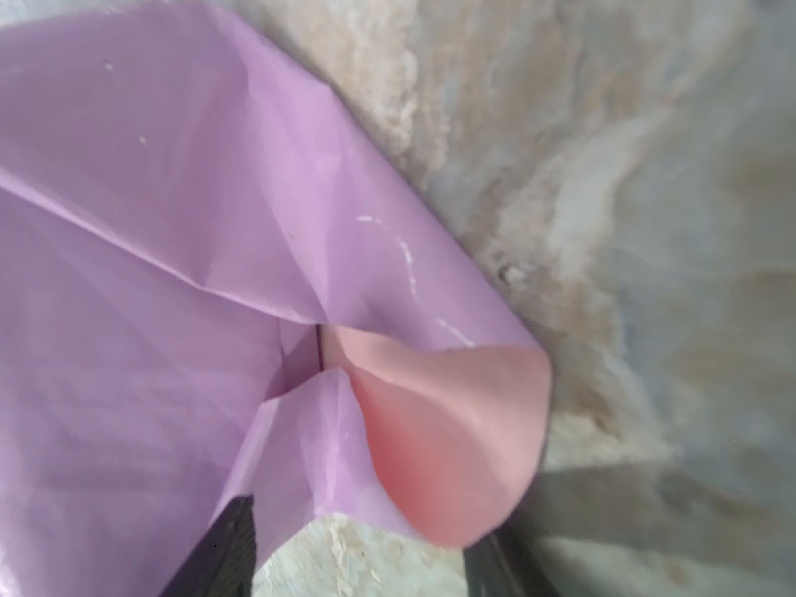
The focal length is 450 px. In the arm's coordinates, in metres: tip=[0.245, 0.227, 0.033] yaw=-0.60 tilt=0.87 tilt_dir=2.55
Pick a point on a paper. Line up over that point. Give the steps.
Paper: pixel (284, 368)
Going straight down, the gripper lands at: (424, 466)
Gap right in the picture ≈ -0.036 m
Gap up in the picture ≈ 0.013 m
Picture right, in the arm's axes = (cos(yaw), sin(yaw)) = (cos(-0.60), sin(-0.60)) = (0.825, -0.565)
Picture up, in the arm's axes = (-sin(yaw), cos(yaw)) = (0.565, 0.825)
Move = gap right × picture right + gap up × picture up = -0.036 × (0.825, -0.565) + 0.013 × (0.565, 0.825) = (-0.022, 0.031) m
New position = tip + move = (0.245, 0.227) + (-0.022, 0.031) = (0.223, 0.258) m
Length of the move = √((-0.022)² + 0.031²) = 0.038 m
Lined up to begin with (within 0.02 m)? 0.038 ≥ 0.02, so no
